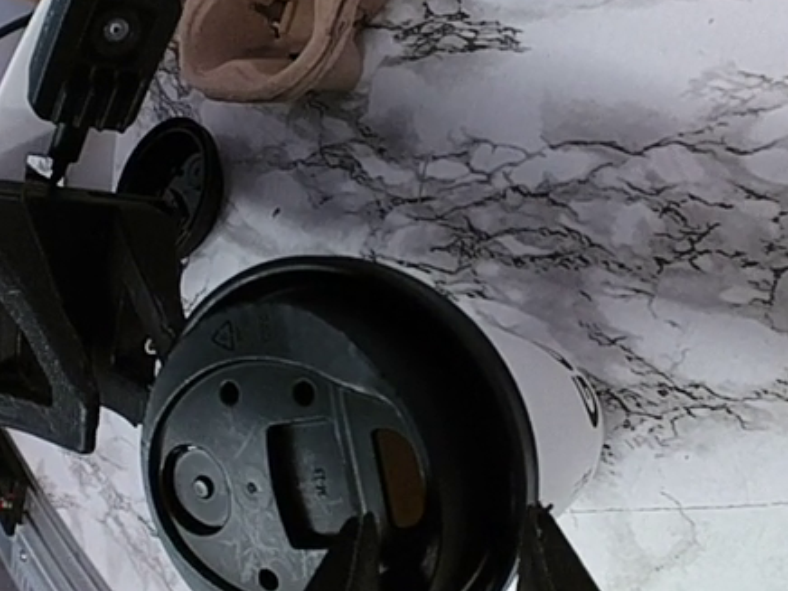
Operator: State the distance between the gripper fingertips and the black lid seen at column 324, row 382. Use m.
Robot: 0.035 metres.
